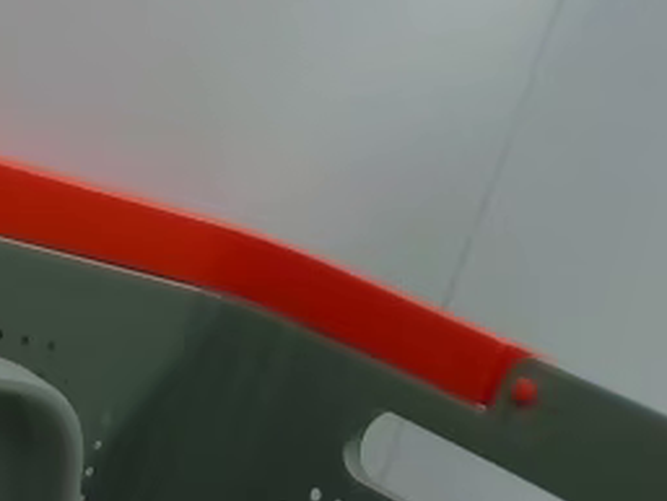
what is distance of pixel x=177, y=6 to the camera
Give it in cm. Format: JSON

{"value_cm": 53.0}

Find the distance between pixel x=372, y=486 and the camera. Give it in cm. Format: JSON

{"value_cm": 52.3}

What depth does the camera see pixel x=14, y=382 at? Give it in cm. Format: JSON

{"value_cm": 19.9}

